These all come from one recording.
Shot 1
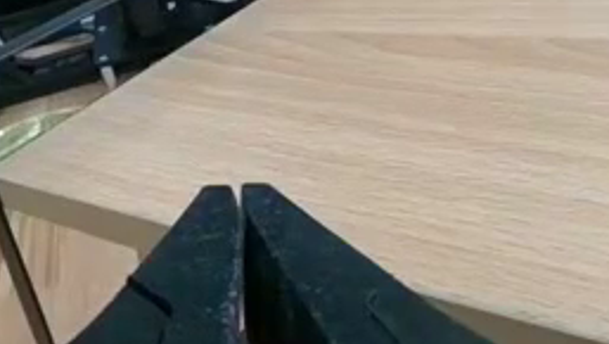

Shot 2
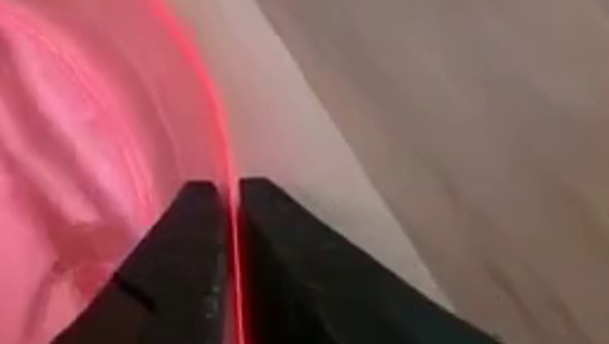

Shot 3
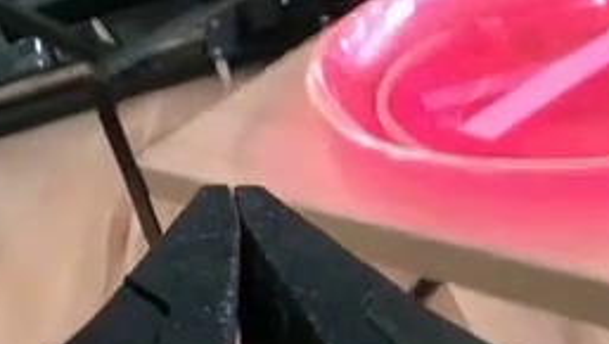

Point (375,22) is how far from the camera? 255 mm.
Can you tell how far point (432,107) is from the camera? 226 mm.
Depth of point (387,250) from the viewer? 188 mm.
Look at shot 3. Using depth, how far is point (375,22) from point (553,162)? 99 mm.
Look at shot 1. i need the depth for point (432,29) 266 mm.
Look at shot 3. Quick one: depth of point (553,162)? 172 mm.
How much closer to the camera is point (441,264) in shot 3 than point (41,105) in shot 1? 527 mm.
